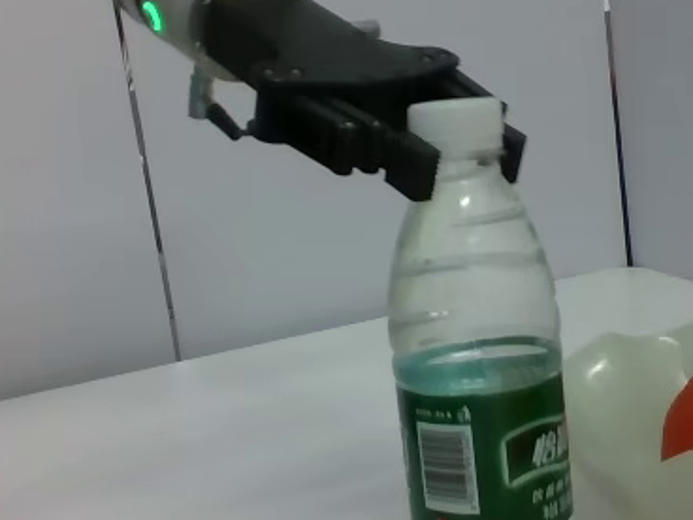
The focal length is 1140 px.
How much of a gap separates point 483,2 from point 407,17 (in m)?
0.066

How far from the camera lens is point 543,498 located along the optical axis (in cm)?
39.3

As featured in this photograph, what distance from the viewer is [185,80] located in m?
0.903

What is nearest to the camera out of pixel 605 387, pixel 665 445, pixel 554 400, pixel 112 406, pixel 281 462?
pixel 554 400

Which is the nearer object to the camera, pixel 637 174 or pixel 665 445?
pixel 665 445

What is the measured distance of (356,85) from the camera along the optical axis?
0.409m

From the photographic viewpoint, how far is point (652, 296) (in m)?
0.905

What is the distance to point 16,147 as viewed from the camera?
0.881 meters

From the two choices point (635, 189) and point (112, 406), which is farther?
point (635, 189)

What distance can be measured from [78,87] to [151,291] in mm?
168

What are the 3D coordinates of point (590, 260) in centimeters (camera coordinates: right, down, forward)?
(21.9, 0.1, 101.1)

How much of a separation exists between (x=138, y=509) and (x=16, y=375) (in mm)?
316

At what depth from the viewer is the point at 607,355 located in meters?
0.595

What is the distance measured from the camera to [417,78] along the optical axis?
16.54 inches

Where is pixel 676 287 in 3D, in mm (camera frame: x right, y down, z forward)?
(271, 23, 921)

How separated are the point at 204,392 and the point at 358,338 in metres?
0.143

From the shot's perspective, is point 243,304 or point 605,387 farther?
point 243,304

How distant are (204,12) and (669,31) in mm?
545

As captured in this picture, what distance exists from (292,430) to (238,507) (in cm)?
11.2

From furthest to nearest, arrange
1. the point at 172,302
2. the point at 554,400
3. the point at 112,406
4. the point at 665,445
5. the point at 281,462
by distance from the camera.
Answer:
the point at 172,302 > the point at 112,406 > the point at 281,462 > the point at 665,445 > the point at 554,400

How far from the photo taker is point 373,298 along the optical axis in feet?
3.191

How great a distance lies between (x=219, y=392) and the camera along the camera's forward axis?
814 mm

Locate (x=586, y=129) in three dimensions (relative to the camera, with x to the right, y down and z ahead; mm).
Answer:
(210, -115, 986)
